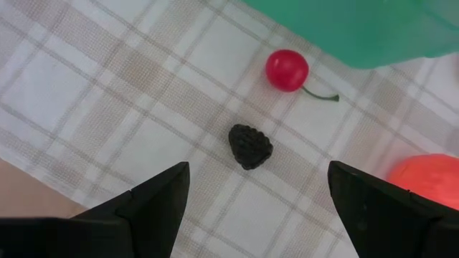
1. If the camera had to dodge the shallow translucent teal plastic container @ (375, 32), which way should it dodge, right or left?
Left.
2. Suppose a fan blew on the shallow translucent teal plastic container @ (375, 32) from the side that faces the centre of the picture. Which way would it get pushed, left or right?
Right.
